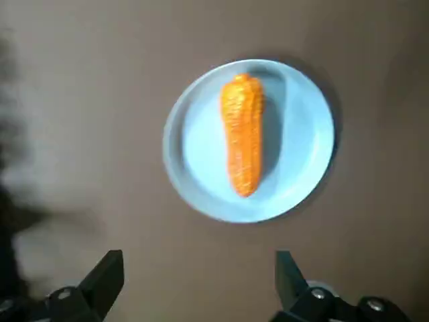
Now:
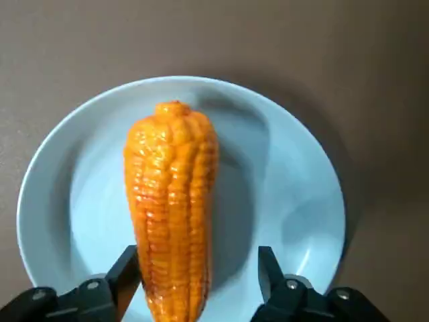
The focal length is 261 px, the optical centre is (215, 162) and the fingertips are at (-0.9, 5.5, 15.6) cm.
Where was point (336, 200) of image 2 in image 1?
[327, 115]
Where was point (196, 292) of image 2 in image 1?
[256, 169]
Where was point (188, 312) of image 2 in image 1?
[252, 181]
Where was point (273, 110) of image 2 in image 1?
[290, 71]
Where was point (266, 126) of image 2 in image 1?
[285, 80]
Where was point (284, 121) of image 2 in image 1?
[296, 76]
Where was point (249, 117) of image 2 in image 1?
[276, 77]
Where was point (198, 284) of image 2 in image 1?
[257, 164]
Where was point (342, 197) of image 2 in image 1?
[330, 113]
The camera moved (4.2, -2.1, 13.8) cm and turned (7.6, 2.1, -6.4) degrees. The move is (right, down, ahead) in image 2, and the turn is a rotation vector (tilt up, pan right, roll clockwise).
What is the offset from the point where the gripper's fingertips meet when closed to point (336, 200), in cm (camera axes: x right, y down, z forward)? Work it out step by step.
Same point in image 1: (327, 115)
Lens distortion: small
Corrected for the turn = (327, 115) rotated by (-7.6, -2.1, 6.4) degrees = (317, 162)
Parallax in y = 162 − 200 = -38 px
Pixels from centre = 162 − 162 = 0 px
Depth = (focal length × move down − pixels from centre × move ahead) ÷ parallax = (261 × (-2.1) − 0 × 13.8) ÷ (-38) = (-548.1 − 0) ÷ (-38) = -548.1 ÷ (-38) = 14.4 cm
Right of the camera ≈ 6.8 cm
Down from the camera ≈ 2.2 cm
From the fingertips = (right, down, depth) − fingertips = (6.8, 2.2, 14.4) − (-0.9, 5.5, 15.6) = (7.7, -3.3, -1.2) cm
Would the fingertips close on that exact spot? no
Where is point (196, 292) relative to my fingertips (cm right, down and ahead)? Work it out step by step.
Same point in image 1: (256, 169)
Lens distortion: small
Corrected for the turn = (256, 169) rotated by (-7.6, -2.1, 6.4) degrees = (244, 208)
Parallax in y = 208 − 292 = -84 px
Pixels from centre = 208 − 162 = 46 px
Depth = (focal length × move down − pixels from centre × move ahead) ÷ parallax = (261 × (-2.1) − 46 × 13.8) ÷ (-84) = (-548.1 − 634.8) ÷ (-84) = -1182.9 ÷ (-84) = 14.1 cm
Right of the camera = (x − centre x) × depth ÷ focal length = (196 − 215) × 14.1 ÷ 261 = -1.0 cm
Down from the camera = (y − centre y) × depth ÷ focal length = (292 − 162) × 14.1 ÷ 261 = 7.0 cm
From the fingertips = (right, down, depth) − fingertips = (-1.0, 7.0, 14.1) − (-0.9, 5.5, 15.6) = (-0.1, 1.5, -1.5) cm
Would the fingertips close on that exact spot? maybe
